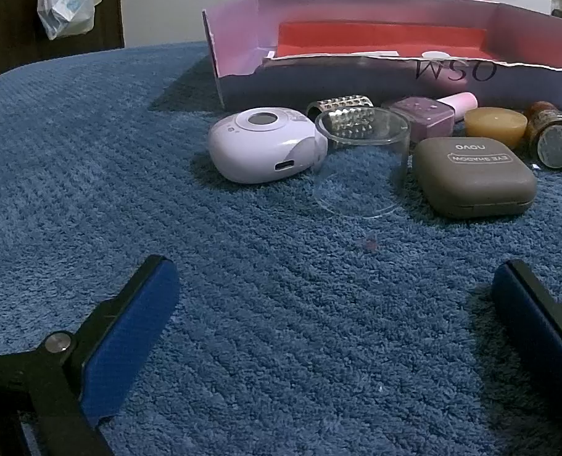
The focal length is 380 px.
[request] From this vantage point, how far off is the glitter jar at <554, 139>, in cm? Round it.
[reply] 15 cm
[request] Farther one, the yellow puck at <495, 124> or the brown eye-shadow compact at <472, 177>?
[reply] The yellow puck
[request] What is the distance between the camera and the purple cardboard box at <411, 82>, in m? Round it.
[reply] 0.22 m
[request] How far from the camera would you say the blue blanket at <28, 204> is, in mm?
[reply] 161 mm
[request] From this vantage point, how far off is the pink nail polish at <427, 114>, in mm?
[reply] 180 mm
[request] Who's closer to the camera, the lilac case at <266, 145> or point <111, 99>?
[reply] The lilac case at <266, 145>
